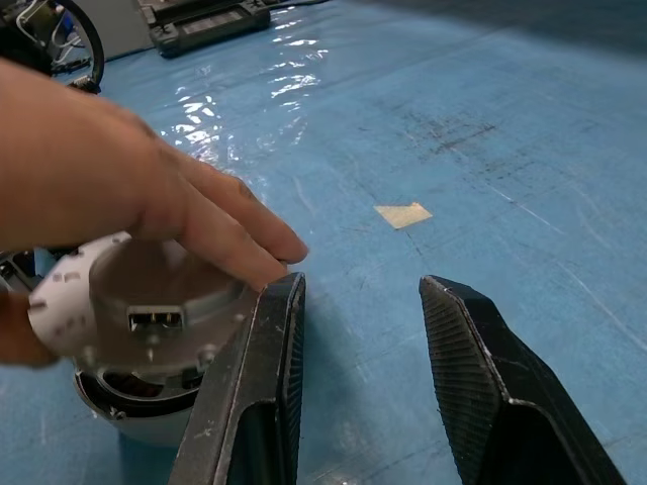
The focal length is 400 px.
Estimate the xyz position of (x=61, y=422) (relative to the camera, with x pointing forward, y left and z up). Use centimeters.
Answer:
(18.3, 11.9, -8.2)

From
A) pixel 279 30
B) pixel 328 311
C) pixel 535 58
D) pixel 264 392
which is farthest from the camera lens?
pixel 279 30

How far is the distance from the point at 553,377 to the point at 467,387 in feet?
0.05

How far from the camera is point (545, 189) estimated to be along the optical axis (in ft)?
0.79

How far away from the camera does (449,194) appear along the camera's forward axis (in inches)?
10.01

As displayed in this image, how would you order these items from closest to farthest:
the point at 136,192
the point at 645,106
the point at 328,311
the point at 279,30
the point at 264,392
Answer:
the point at 264,392 → the point at 136,192 → the point at 328,311 → the point at 645,106 → the point at 279,30

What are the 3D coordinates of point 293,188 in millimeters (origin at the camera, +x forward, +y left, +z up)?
(293, 18, 42)

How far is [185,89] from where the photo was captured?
51.3cm

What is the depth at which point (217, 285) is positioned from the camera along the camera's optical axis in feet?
0.47

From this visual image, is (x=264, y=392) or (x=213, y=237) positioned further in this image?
(x=213, y=237)

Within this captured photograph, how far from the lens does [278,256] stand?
17.4cm

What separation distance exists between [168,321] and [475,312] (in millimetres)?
103

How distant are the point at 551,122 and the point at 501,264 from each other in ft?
0.53

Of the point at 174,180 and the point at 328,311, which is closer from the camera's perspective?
the point at 174,180

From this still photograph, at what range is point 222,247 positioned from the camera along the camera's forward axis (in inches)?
5.29

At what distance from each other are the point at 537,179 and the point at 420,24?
1.282 feet

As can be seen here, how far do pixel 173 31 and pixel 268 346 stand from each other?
0.73 m

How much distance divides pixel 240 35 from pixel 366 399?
0.70 metres

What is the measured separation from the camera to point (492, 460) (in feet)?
0.21

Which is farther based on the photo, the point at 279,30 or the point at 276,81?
the point at 279,30

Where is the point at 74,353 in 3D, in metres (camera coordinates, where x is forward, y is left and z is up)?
(0.132, 0.082, -0.036)

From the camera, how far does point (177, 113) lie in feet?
1.48

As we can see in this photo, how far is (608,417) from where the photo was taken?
0.14m
